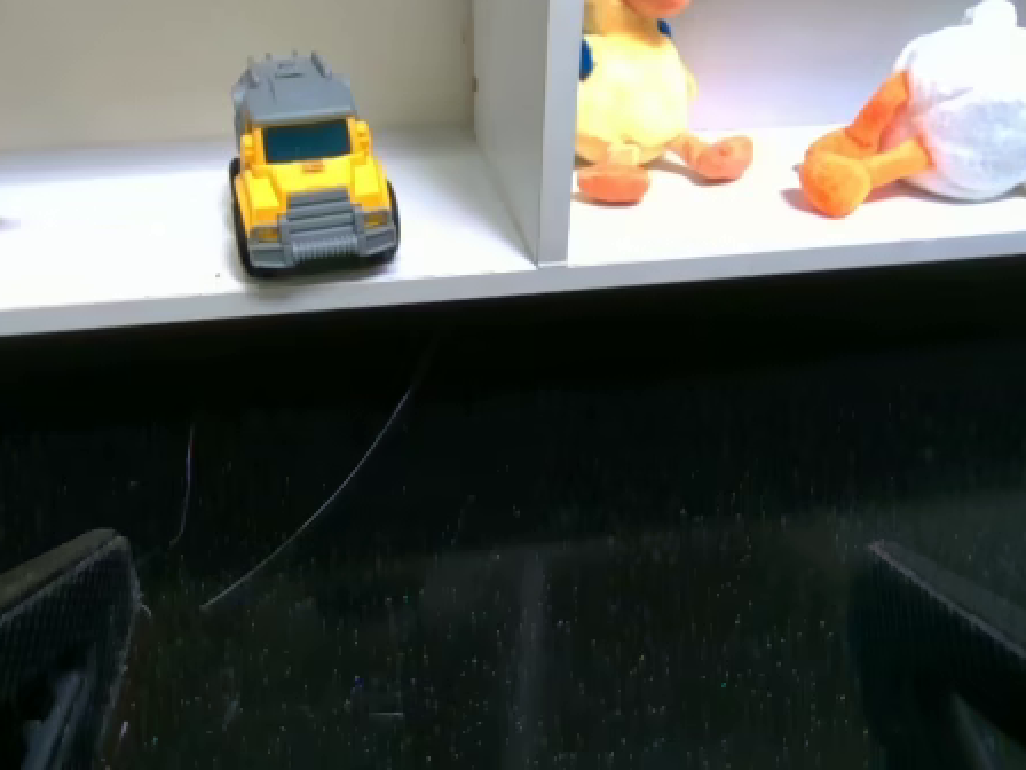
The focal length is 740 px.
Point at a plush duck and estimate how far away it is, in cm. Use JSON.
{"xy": [1001, 101], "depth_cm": 30.6}
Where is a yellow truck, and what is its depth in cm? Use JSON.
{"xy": [314, 209], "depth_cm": 26.9}
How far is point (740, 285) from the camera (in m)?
0.47
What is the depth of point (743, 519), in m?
0.31
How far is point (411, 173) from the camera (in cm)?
37.5
